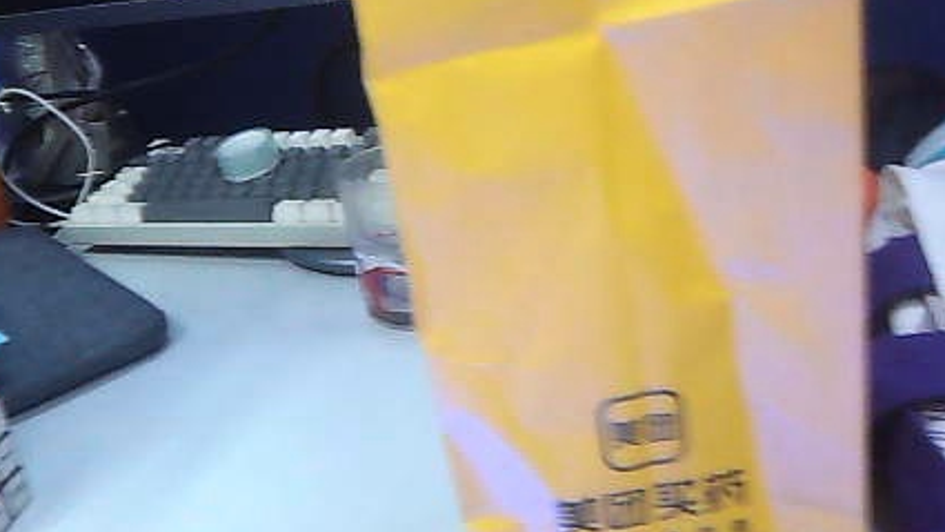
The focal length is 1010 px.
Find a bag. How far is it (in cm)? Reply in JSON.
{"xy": [637, 248], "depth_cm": 21.7}
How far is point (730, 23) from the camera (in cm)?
19.6
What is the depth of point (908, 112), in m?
0.550
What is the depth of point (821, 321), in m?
0.216
